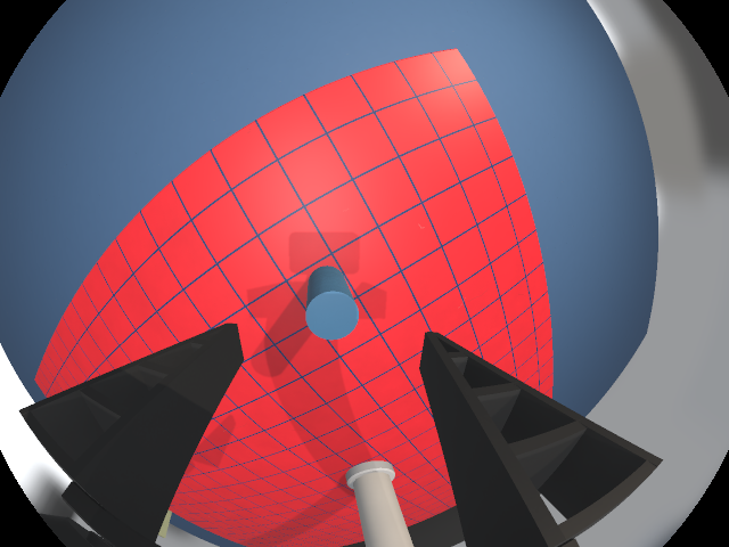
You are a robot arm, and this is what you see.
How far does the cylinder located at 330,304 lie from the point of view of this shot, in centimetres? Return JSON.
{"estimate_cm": 18.1}
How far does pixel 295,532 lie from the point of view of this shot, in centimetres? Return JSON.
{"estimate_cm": 42.0}
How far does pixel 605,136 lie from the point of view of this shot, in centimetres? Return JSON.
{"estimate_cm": 131.3}
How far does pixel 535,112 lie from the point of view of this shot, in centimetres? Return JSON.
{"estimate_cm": 114.6}
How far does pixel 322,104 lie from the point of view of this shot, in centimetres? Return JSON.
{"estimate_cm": 21.4}
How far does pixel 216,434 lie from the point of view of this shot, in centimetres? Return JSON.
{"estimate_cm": 28.7}
